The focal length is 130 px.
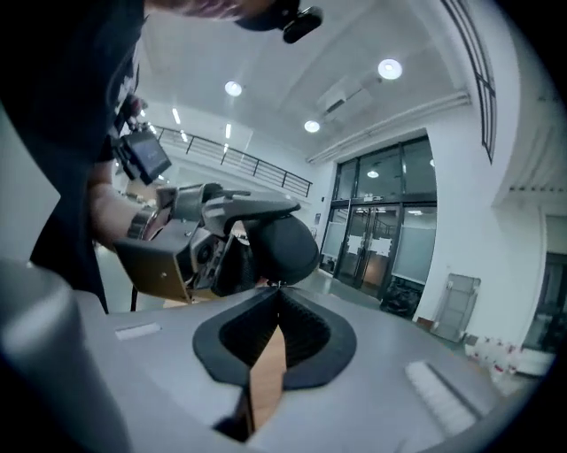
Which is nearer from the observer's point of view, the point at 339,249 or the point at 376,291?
the point at 376,291

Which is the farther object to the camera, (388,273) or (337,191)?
(337,191)

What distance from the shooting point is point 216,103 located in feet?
11.358

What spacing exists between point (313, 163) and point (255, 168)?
258.0 centimetres

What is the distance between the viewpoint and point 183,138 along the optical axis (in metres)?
3.647

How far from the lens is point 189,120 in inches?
156.95

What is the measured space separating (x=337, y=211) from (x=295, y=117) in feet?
12.067

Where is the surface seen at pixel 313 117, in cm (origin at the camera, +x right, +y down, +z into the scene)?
(111.2, -364.6, 389.1)

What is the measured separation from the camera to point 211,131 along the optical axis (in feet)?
14.704

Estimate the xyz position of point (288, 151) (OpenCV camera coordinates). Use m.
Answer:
(0.296, -2.901, 5.146)

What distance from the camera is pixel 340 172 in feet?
15.473

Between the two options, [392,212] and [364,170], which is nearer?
[392,212]

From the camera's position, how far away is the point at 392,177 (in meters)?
2.918

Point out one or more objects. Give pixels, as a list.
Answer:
- case (283, 249)

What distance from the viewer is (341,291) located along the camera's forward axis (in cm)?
280.1

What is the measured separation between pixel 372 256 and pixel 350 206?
1.665 metres

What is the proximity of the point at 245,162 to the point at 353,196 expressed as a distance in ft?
12.852

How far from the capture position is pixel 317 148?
17.131 ft
